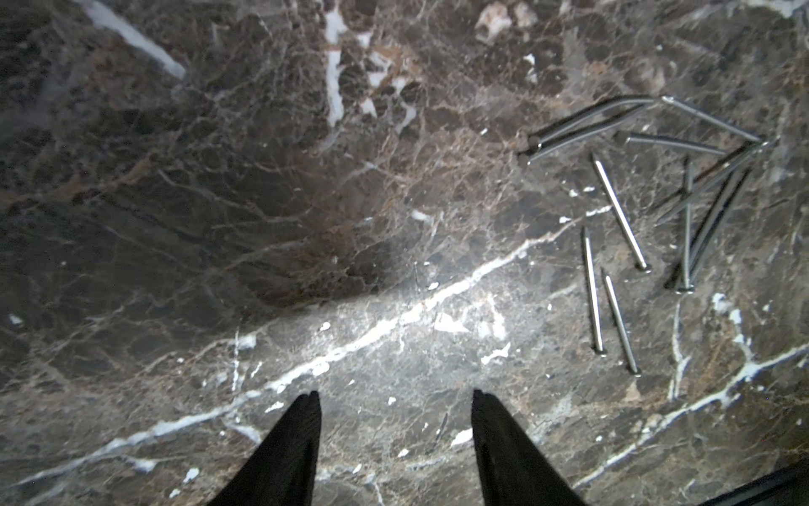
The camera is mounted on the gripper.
### Please report the left/right offset of the nail at x=641, y=266 from the gripper.
right 14.0 cm

